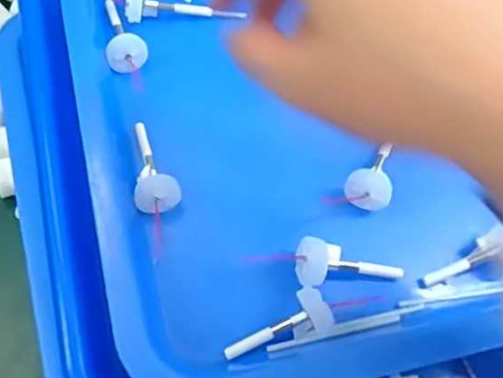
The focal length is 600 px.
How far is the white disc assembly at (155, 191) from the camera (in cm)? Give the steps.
Edge pixels: (137, 122), (156, 260)
True size ≈ 6.5 cm
Apparent size = √((156 − 137)² + (260 − 122)²) = 139 px
Depth = focal length × true size / apparent size = 600 × 6.5 / 139 = 28.1 cm
